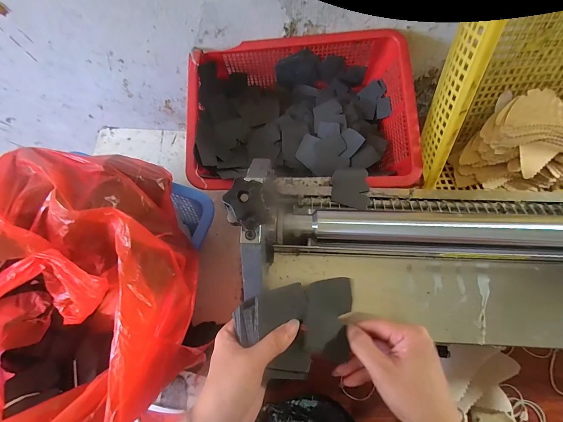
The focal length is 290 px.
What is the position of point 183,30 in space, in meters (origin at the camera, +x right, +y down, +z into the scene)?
(-0.176, -0.325, 0.516)

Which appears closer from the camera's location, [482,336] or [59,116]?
[482,336]

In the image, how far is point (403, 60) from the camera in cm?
51.4

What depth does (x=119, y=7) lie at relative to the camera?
473mm

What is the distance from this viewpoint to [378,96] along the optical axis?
0.566 metres

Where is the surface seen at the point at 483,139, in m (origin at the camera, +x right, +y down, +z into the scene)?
(0.373, -0.132, 0.528)

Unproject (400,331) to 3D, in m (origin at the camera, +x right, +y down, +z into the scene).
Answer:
(0.112, 0.113, 0.269)

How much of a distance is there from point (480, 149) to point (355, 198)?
0.305 metres

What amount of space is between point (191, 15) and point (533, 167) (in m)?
0.649

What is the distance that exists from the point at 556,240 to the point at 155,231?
491 millimetres

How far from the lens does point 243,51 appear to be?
21.43 inches

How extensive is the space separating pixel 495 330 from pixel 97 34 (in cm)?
76.5

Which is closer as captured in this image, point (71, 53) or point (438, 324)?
point (438, 324)

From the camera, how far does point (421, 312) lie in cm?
34.4

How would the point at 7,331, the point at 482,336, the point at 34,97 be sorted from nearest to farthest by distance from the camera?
the point at 482,336
the point at 7,331
the point at 34,97

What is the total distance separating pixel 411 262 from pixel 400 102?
304mm

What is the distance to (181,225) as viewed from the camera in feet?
1.899

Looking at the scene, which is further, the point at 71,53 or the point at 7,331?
the point at 71,53

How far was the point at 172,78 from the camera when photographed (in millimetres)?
625

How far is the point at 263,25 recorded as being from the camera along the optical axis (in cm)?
51.5

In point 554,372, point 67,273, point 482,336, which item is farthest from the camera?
point 554,372

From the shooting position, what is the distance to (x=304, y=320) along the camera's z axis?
0.962 ft

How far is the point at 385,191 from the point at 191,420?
37.4 centimetres
